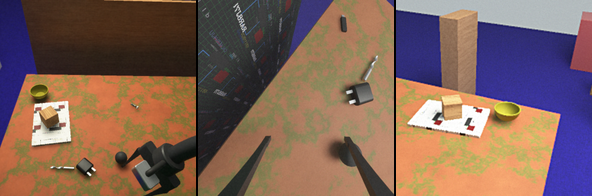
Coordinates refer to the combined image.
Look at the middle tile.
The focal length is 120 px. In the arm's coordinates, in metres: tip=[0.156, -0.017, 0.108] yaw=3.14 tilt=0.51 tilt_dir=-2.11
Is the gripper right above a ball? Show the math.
Ball: at (347, 155)
Going straight down, the gripper lands at: (297, 130)
Error right in the image ≈ 0.084 m
Error up in the image ≈ -0.042 m
Image right, in the arm's axes = (cos(yaw), sin(yaw)) = (cos(3.14), sin(3.14)) = (-1.000, 0.002)
Image up, in the arm's axes = (-sin(yaw), cos(yaw)) = (-0.002, -1.000)
Move = error right × image right + error up × image up = 0.084 × (-1.000, 0.002) + (-0.042) × (-0.002, -1.000) = (-0.084, 0.042) m
New position = tip + move = (0.156, -0.017) + (-0.084, 0.042) = (0.072, 0.025) m
Length of the move = √((-0.084)² + 0.042²) = 0.094 m
Lined up (within 0.02 m)? 0.094 ≥ 0.02, so no
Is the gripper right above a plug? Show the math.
Plug: at (360, 94)
Going straight down, the gripper lands at: (297, 130)
Error right in the image ≈ 0.132 m
Error up in the image ≈ 0.073 m
Image right, in the arm's axes = (cos(yaw), sin(yaw)) = (cos(3.14), sin(3.14)) = (-1.000, 0.002)
Image up, in the arm's axes = (-sin(yaw), cos(yaw)) = (-0.002, -1.000)
Move = error right × image right + error up × image up = 0.132 × (-1.000, 0.002) + 0.073 × (-0.002, -1.000) = (-0.132, -0.073) m
New position = tip + move = (0.156, -0.017) + (-0.132, -0.073) = (0.024, -0.090) m
Length of the move = √((-0.132)² + (-0.073)²) = 0.151 m
Lined up (within 0.02 m)? 0.151 ≥ 0.02, so no
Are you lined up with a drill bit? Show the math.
Drill bit: at (369, 69)
Going straight down, the gripper lands at: (297, 130)
Error right in the image ≈ 0.173 m
Error up in the image ≈ 0.137 m
Image right, in the arm's axes = (cos(yaw), sin(yaw)) = (cos(3.14), sin(3.14)) = (-1.000, 0.002)
Image up, in the arm's axes = (-sin(yaw), cos(yaw)) = (-0.002, -1.000)
Move = error right × image right + error up × image up = 0.173 × (-1.000, 0.002) + 0.137 × (-0.002, -1.000) = (-0.173, -0.137) m
New position = tip + move = (0.156, -0.017) + (-0.173, -0.137) = (-0.017, -0.154) m
Length of the move = √((-0.173)² + (-0.137)²) = 0.221 m
Lined up (within 0.02 m)? 0.221 ≥ 0.02, so no
